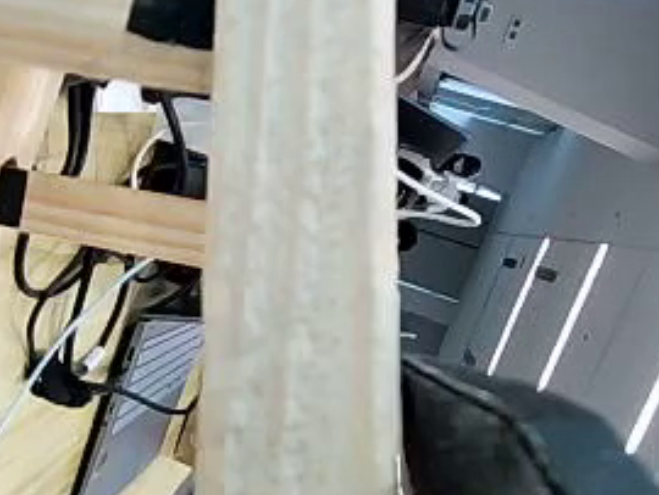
Checking point x=13, y=418 against point x=396, y=457, the farther from the camera turns out to be point x=13, y=418.
Checking point x=291, y=252 against point x=98, y=308, the farther from the camera turns out to be point x=98, y=308.
Checking point x=316, y=452 against point x=76, y=64, the farther from the camera turns out to be point x=76, y=64.
The actual distance between point x=291, y=252 and point x=13, y=418 is close to 43.5 cm.
The picture puts point x=313, y=432 at a depth of 7.7 cm.
